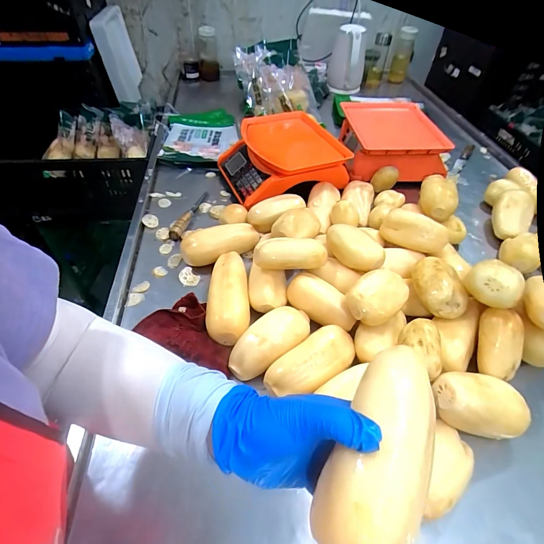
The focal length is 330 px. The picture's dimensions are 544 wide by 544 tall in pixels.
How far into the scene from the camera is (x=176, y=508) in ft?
1.373

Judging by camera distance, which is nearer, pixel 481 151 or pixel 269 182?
pixel 269 182

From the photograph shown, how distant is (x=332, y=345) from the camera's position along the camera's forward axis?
0.505 m

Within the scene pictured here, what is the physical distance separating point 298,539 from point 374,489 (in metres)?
0.281

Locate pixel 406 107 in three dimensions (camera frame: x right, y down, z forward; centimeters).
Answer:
(45.0, -55.0, 109.6)

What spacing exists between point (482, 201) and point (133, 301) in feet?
3.106

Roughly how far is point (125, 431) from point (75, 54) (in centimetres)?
133.8

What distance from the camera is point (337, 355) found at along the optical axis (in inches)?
19.77

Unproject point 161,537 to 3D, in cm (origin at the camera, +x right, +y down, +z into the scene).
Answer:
(-13.4, 32.2, 39.7)

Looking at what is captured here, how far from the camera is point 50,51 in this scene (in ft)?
3.658

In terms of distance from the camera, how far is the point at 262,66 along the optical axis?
1.073m

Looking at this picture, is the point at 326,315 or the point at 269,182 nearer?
the point at 326,315

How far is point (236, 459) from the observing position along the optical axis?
0.804 feet

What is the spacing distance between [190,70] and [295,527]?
5.361 feet

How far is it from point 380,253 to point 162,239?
0.477 metres

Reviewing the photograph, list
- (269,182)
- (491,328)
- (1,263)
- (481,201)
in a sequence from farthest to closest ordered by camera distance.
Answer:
(481,201), (269,182), (491,328), (1,263)

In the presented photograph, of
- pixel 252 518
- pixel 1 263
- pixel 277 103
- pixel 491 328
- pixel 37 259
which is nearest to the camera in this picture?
pixel 1 263

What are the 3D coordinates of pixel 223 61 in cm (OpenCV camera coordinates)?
(-22.4, -96.6, 150.4)

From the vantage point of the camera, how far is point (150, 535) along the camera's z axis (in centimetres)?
39.7

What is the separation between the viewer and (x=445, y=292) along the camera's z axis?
52.9cm

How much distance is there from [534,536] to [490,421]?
0.138 m

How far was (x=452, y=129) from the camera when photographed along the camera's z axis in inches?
49.49

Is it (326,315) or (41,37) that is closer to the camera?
(326,315)
